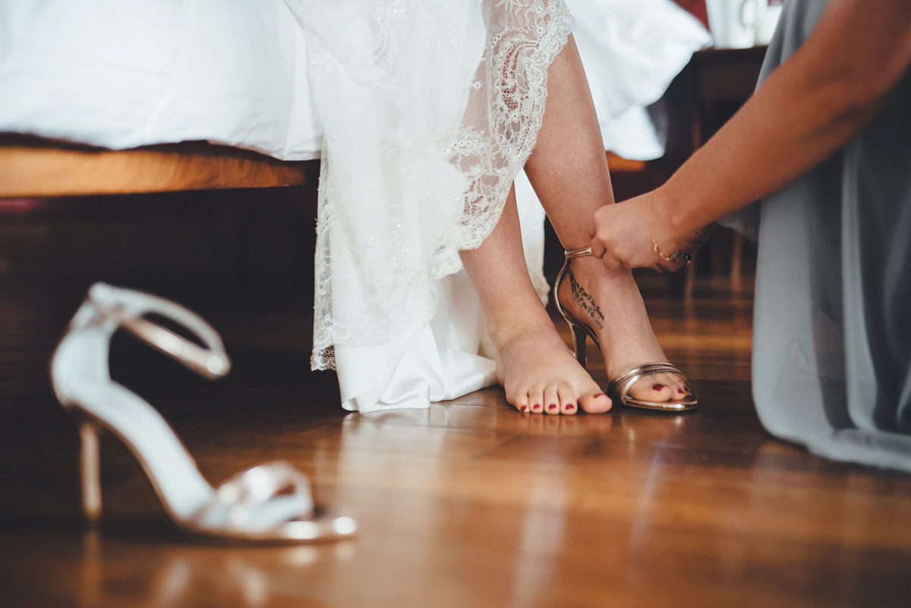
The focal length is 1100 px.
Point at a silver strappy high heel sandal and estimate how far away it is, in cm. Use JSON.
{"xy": [158, 444], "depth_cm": 75.2}
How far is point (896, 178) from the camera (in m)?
0.920
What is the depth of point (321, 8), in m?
1.091
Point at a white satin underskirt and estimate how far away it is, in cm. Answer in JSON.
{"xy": [439, 338], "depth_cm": 122.3}
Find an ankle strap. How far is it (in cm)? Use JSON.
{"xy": [163, 336], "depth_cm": 72.2}
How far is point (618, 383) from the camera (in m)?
1.081
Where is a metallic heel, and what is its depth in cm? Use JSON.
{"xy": [629, 374], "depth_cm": 107.5}
